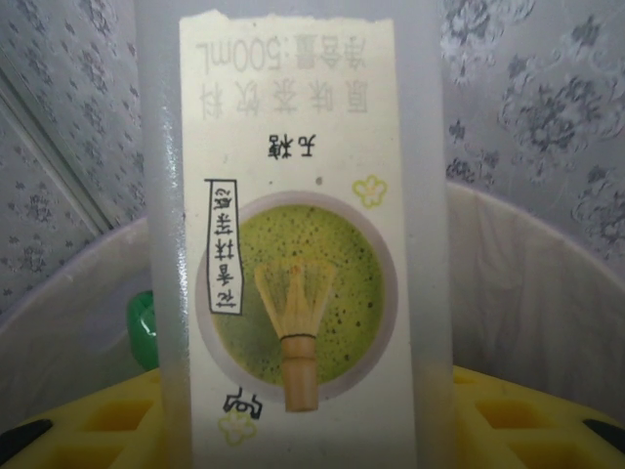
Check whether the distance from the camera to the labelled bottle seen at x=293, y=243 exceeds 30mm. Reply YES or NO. YES
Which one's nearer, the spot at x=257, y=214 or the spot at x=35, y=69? the spot at x=257, y=214
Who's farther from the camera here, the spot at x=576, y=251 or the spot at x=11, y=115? the spot at x=11, y=115
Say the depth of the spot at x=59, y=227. 650mm
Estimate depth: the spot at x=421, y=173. 60mm
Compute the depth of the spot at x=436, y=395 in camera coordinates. 60mm
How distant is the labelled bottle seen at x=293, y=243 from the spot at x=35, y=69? 602mm
